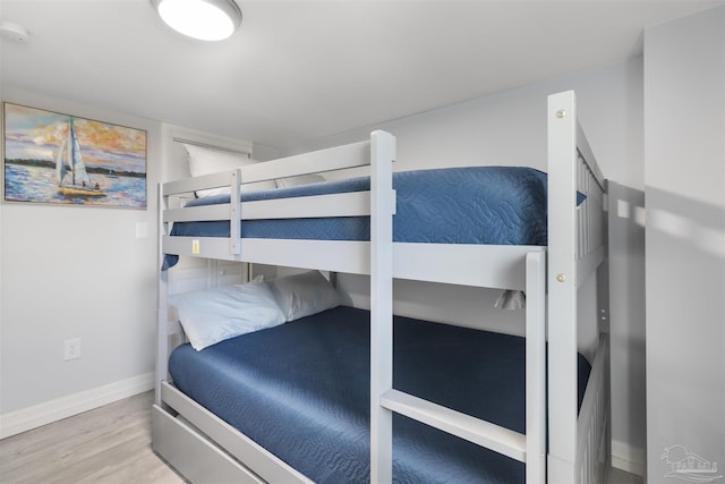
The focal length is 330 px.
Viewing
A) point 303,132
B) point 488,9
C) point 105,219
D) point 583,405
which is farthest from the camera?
point 303,132

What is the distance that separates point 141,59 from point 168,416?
187 cm

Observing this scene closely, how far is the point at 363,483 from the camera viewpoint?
1021 mm

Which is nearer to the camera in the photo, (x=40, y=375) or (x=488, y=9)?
(x=488, y=9)

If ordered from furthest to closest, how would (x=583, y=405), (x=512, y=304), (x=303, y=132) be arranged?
(x=303, y=132) → (x=583, y=405) → (x=512, y=304)

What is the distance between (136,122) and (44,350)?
1.68 metres

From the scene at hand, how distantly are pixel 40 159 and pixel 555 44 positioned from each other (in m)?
3.04

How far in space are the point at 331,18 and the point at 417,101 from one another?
1019 millimetres

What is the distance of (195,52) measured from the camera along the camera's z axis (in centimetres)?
165

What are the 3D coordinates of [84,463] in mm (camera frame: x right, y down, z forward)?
(-1484, 1179, 1773)

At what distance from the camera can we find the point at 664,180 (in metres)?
1.48

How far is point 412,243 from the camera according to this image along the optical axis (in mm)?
954

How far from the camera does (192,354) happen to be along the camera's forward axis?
182cm

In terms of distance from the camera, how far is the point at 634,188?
1.75m

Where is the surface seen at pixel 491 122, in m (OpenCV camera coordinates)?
(0.85, -0.78, 2.19)

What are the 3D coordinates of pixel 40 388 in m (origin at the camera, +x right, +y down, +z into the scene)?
(-2.06, 0.94, 2.13)

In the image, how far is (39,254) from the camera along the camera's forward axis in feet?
6.98

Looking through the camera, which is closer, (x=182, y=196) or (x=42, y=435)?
(x=42, y=435)

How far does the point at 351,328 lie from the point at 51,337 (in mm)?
1963

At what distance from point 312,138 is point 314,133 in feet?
0.70

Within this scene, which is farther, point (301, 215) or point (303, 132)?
point (303, 132)

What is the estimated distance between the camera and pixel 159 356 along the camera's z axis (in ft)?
6.48

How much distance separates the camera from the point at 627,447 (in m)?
1.76
